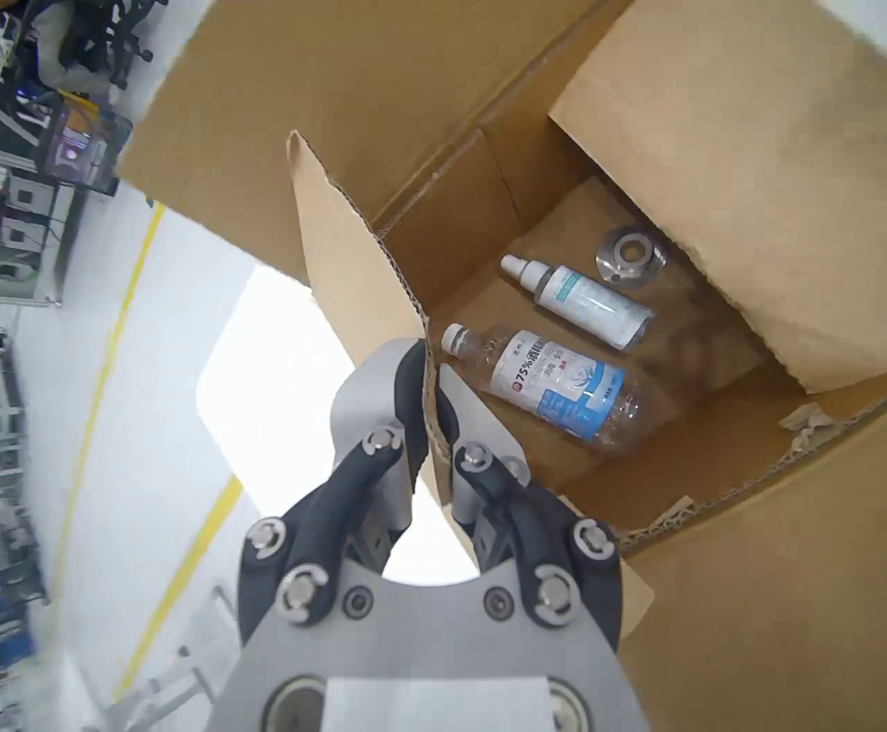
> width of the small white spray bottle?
Roughly 0.037 m.
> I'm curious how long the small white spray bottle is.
I'd put the small white spray bottle at 0.134 m.
